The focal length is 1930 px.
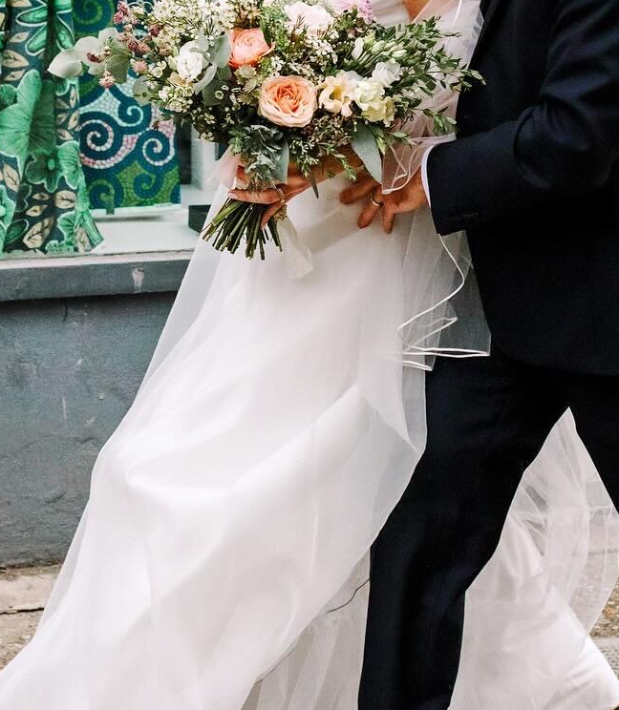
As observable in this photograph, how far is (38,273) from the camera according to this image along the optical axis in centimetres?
478

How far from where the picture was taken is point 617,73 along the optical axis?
111 inches

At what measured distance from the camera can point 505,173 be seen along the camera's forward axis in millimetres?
2947

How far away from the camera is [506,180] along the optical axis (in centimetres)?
295

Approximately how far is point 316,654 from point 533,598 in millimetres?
454

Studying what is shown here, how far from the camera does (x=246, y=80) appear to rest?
3022mm

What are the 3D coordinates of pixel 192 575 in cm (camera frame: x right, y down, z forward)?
(-20, 37, 327)

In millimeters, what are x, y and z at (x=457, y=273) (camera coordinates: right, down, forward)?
(251, -139, 3292)

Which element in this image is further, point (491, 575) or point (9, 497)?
point (9, 497)

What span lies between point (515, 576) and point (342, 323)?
63 cm

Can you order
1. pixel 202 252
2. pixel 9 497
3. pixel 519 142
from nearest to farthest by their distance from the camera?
pixel 519 142 → pixel 202 252 → pixel 9 497

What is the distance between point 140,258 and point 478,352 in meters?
1.86

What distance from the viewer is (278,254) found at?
11.1 ft

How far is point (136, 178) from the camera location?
5.17 metres

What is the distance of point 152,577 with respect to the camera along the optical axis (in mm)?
3285

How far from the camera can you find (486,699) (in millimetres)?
3681

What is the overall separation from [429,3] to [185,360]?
77 cm

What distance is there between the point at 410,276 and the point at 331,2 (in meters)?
0.50

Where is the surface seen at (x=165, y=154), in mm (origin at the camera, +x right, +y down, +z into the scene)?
(-390, -545, 5206)

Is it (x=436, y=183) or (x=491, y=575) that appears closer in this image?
(x=436, y=183)

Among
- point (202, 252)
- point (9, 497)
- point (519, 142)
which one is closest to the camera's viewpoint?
point (519, 142)

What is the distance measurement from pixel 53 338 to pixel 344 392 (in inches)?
64.8
